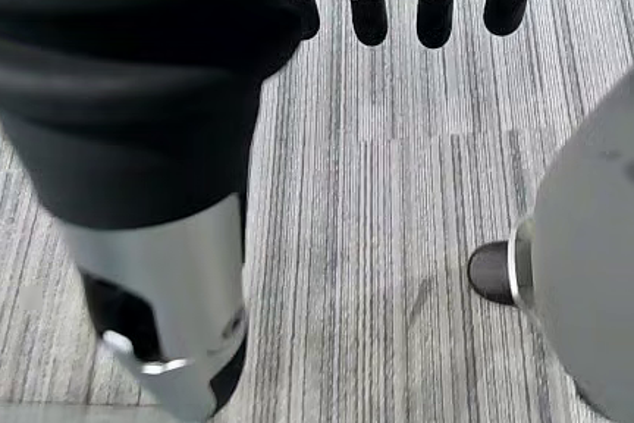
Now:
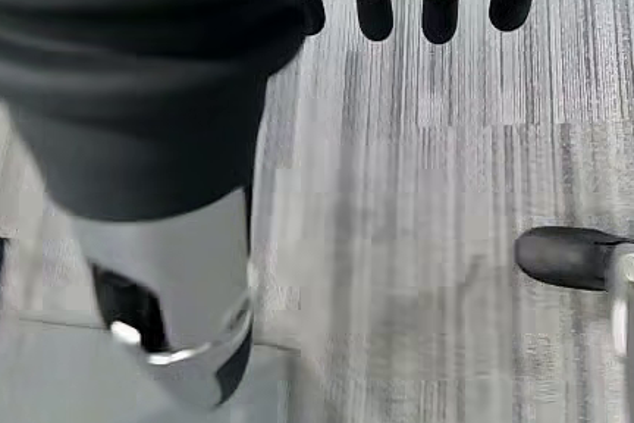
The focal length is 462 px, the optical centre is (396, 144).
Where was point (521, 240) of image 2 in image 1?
[474, 258]
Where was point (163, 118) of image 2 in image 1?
on the gripper
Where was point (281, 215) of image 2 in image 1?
hidden
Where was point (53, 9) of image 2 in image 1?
on the gripper
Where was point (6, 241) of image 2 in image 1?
out of view
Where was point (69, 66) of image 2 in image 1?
on the gripper
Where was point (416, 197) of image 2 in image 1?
[356, 217]
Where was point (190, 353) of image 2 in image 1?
on the gripper
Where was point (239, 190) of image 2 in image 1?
on the gripper
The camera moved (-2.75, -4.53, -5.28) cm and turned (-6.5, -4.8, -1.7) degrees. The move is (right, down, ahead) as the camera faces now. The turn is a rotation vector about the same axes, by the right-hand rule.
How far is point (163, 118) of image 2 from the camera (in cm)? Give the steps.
Match in image 1: it moves with the camera, so can't triangulate
Depth ≈ 6.2 cm
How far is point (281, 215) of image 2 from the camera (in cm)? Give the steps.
Match in image 1: hidden, so can't triangulate
Depth ≈ 62.7 cm
